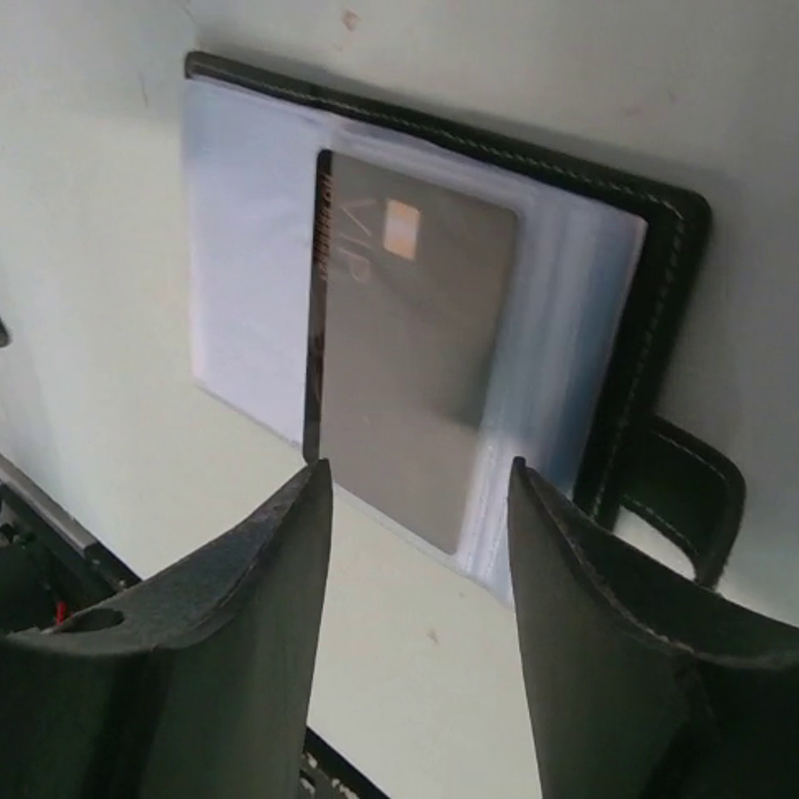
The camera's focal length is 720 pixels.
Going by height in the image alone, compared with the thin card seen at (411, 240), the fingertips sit lower.
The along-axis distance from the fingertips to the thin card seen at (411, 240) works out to 4.5cm.
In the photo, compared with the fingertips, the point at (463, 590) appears lower.
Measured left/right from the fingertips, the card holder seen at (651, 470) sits 4.4cm to the right.
